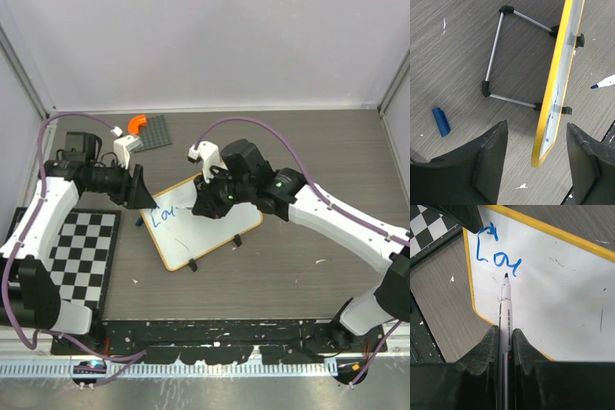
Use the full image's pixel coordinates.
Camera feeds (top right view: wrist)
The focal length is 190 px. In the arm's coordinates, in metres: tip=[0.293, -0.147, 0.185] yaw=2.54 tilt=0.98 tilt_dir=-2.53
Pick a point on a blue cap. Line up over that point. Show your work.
Blue cap: at (441, 121)
Where the gripper would land: (536, 125)
Gap right in the image ≈ -0.070 m
Gap up in the image ≈ -0.007 m (measured in the arm's xy plane; from this camera angle, the point appears above the landing spot)
Image right, in the arm's axes = (cos(yaw), sin(yaw)) = (cos(2.54), sin(2.54)) = (-0.824, 0.566)
Image up, in the arm's axes = (-sin(yaw), cos(yaw)) = (-0.566, -0.824)
Move = gap right × image right + gap up × image up = -0.070 × (-0.824, 0.566) + (-0.007) × (-0.566, -0.824) = (0.062, -0.034) m
New position = tip + move = (0.293, -0.147) + (0.062, -0.034) = (0.355, -0.181) m
Length of the move = √(0.062² + (-0.034)²) = 0.071 m
Lined up to begin with (within 0.02 m)? 0.071 ≥ 0.02, so no
